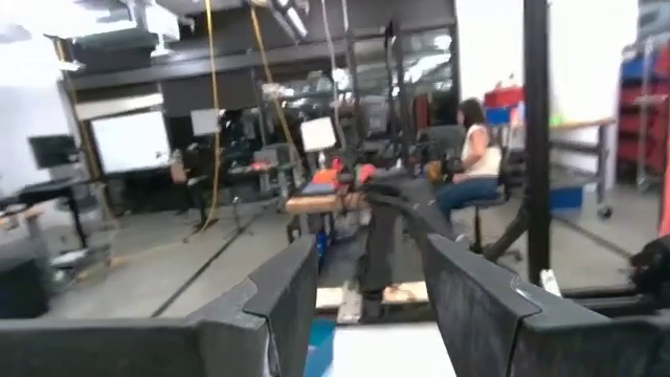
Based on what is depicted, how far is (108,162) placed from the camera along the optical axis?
492.1 centimetres

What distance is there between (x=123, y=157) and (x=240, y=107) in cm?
191.9

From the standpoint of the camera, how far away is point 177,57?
15.019ft

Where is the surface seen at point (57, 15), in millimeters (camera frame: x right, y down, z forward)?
(-2882, -1816, 3444)

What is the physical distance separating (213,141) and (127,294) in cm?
206.7

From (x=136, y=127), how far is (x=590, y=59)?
599.9 centimetres

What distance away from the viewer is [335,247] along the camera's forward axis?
3.21 meters

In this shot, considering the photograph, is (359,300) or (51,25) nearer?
(359,300)

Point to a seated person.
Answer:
(476, 157)

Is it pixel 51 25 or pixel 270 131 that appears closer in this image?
pixel 51 25

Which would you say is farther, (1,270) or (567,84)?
(567,84)

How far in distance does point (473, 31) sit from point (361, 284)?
458.4 centimetres

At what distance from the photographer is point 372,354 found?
708 mm

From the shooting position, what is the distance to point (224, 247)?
392.7 cm

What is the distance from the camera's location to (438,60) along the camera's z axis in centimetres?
443.2

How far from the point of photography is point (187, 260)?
3.62 metres

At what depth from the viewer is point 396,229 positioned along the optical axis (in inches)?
24.22

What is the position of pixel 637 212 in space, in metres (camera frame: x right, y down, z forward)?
(3.313, 0.219, 3.712)
